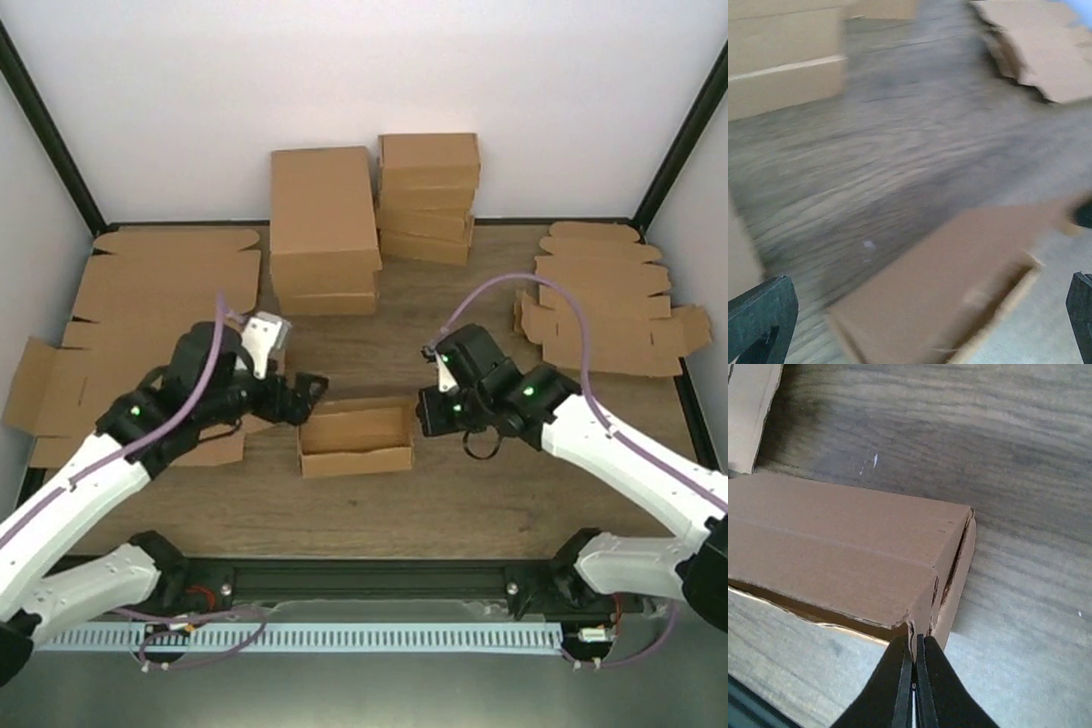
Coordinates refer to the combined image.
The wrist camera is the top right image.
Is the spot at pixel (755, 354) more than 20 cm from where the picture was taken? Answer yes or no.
No
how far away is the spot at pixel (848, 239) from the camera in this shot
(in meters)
Roughly 0.325 m
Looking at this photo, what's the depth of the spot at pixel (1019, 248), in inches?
Roughly 7.9 in
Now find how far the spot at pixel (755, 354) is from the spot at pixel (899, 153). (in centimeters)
Roughly 32.0 cm
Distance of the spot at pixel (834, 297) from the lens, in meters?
Roughly 0.296 m
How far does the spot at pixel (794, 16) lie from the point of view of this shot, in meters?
Roughly 0.285 m
